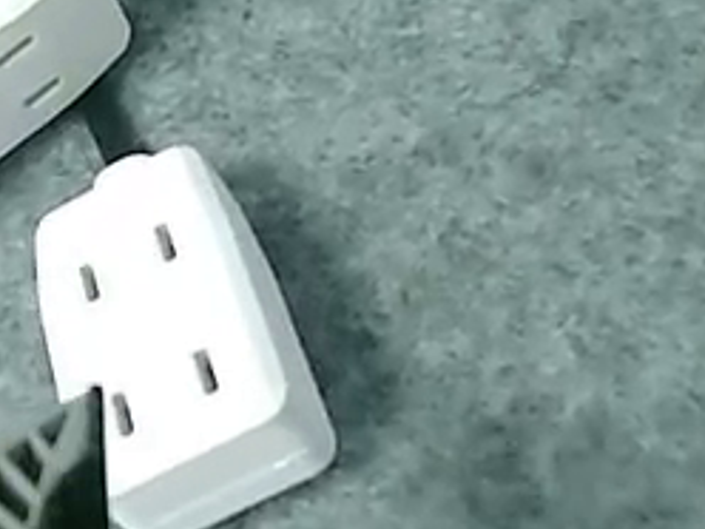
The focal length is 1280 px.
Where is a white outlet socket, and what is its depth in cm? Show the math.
Location: (183, 342)
Edge pixels: (96, 181), (244, 507)
Span in the image = sqrt((244 - 96)^2 + (507 - 181)^2) = 358 px
Physical span ≈ 4.6 cm
Depth = focal length * physical span / span in the image = 1280 * 4.6 / 358 = 16.4 cm
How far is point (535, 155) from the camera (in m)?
0.170
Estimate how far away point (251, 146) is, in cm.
18.7
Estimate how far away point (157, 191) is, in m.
0.166
